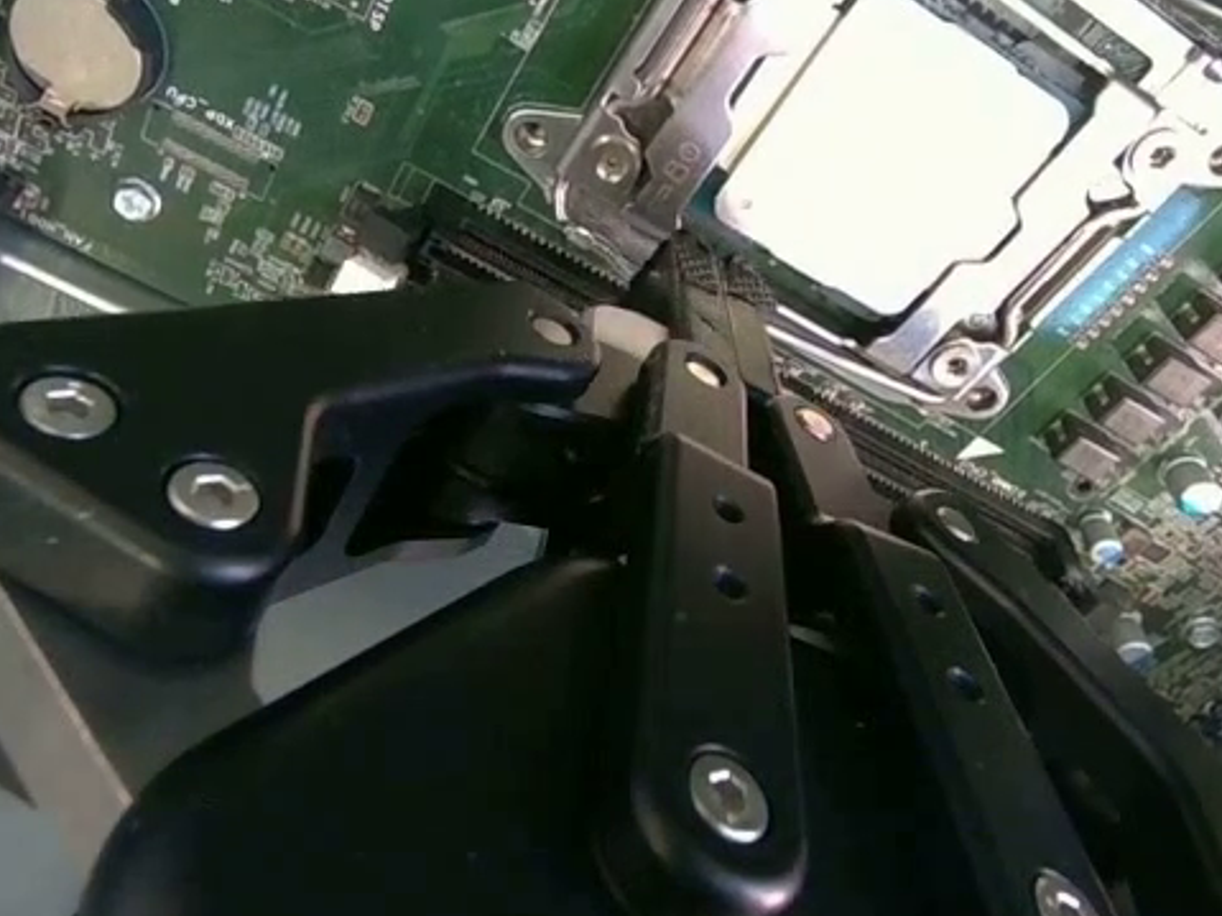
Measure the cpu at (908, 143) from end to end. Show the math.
Actual size ~ 4.3 cm
Edge pixels: (809, 275), (985, 43)
Size in the image = sqrt((985 - 809)**2 + (275 - 43)**2) = 291 px
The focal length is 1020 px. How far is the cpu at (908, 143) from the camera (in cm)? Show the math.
Distance = focal length * actual size / size in the image = 1020 * 4.3 / 291 = 15.1 cm
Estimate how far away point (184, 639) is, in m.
0.068
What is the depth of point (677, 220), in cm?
16.2
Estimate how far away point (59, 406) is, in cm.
7.1
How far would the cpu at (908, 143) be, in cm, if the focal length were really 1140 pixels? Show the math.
Distance = focal length * actual size / size in the image = 1140 * 4.3 / 291 = 16.8 cm
